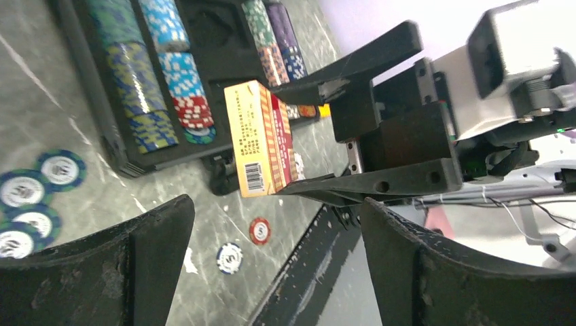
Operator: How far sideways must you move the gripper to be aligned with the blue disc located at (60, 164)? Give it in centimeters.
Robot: 20.6 cm to the left.
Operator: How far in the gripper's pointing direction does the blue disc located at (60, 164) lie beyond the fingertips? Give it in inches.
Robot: 3.5 in.
